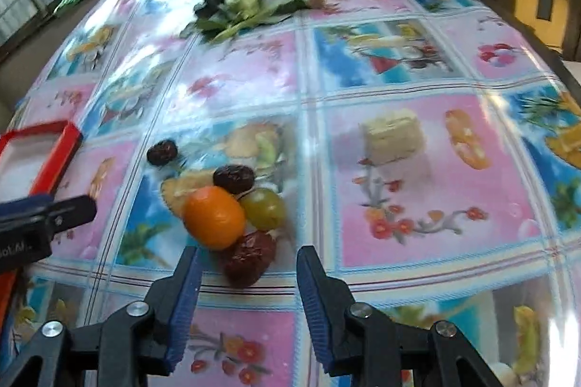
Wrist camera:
Query: I need the width of the green grape at column 262, row 204. Give it in mm.
Result: 22mm, roughly.
Query: open gripper how much for the orange at column 212, row 214 (mm)?
Result: 36mm wide.
Query: Tell which is farther away: the green grape at column 262, row 204 or the dark round fruit at column 236, row 178.
Result: The dark round fruit, by depth.
Query: How far apart, point to point, are the green grape at column 262, row 204 and the orange at column 212, row 214 (mm)?
Result: The distance is about 28mm.
